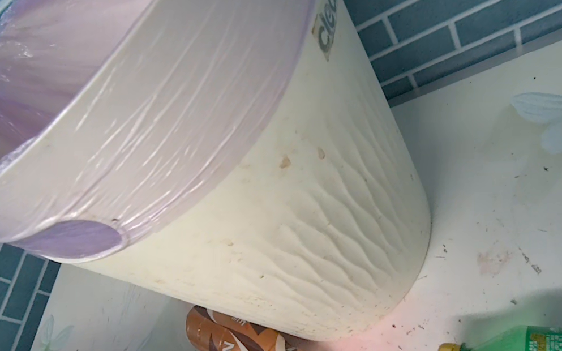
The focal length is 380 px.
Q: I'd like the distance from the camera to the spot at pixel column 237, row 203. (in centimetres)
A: The camera is 19.9cm from the spot at pixel column 237, row 203.
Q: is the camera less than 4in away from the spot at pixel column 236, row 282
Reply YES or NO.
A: NO
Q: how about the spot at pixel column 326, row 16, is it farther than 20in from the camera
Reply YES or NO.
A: NO
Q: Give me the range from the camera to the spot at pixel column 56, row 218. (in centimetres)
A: The depth is 17.8cm.
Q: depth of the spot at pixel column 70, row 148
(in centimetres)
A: I'd estimate 15.5cm.
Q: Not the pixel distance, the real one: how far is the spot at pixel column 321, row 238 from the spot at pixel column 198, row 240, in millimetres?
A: About 78mm.
